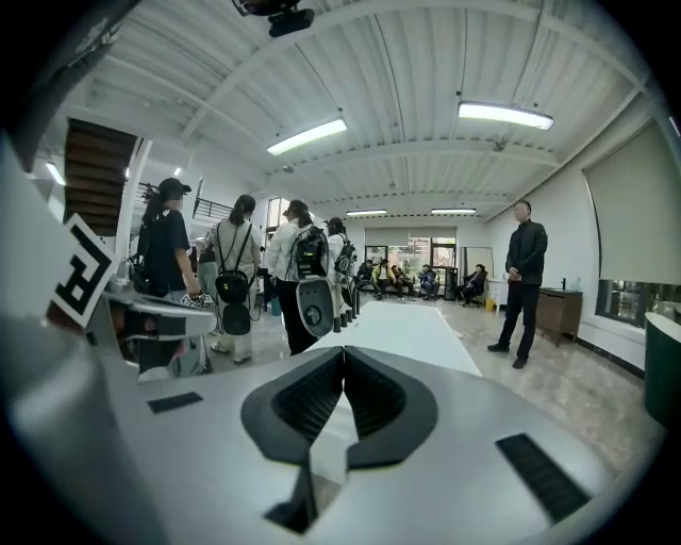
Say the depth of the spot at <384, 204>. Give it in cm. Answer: Roughly 413.1 cm.
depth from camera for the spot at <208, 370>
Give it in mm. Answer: Depth: 1008 mm.
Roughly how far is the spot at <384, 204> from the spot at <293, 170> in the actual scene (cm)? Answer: Roughly 260.3 cm in a straight line.
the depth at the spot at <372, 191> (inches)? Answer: Its depth is about 151.1 in.
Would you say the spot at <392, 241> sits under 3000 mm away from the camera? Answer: no
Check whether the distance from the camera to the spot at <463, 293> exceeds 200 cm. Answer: yes
